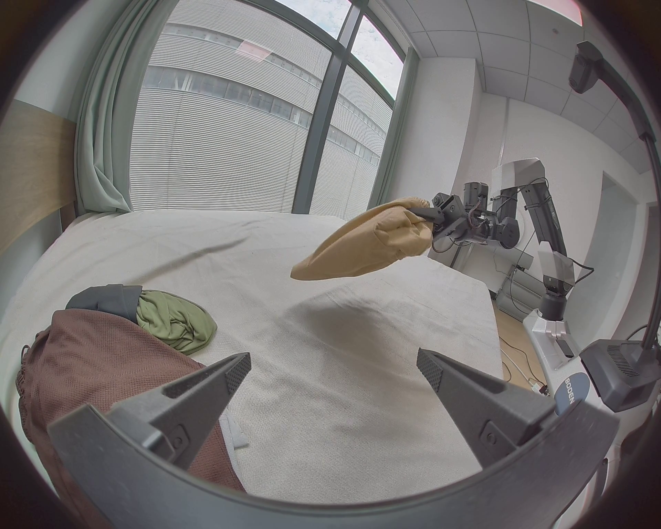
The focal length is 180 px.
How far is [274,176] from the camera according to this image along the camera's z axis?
1.277 metres

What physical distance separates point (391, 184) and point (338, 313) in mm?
2115

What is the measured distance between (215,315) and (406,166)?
2.322 metres

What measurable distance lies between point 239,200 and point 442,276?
1363 millimetres

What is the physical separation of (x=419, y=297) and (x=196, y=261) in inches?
26.16

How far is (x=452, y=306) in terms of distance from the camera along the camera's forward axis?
53.7cm

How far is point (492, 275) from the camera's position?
1993 mm

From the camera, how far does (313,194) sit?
5.141 feet

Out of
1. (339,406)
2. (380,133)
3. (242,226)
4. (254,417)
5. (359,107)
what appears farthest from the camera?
(380,133)

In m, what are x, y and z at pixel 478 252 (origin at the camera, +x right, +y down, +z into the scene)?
(2.090, -0.179, 2.076)

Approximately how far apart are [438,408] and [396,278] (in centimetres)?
47.3

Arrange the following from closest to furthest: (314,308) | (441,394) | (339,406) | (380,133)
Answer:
(441,394)
(339,406)
(314,308)
(380,133)

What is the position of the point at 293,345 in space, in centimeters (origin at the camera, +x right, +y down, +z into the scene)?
(-6.1, 13.2, 27.6)

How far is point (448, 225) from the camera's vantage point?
0.299 meters

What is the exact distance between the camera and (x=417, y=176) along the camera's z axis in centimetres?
183.2

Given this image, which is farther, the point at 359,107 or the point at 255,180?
the point at 359,107

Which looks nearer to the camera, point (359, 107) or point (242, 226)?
point (242, 226)

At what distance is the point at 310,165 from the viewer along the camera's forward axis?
4.552ft

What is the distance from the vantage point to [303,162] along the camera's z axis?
4.622 ft

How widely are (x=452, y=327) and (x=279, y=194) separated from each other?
4.727 ft

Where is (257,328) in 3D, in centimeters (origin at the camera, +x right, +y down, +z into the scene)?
(-12.6, 10.9, 28.4)

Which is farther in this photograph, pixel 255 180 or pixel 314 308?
pixel 255 180

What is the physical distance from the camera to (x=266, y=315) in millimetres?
316
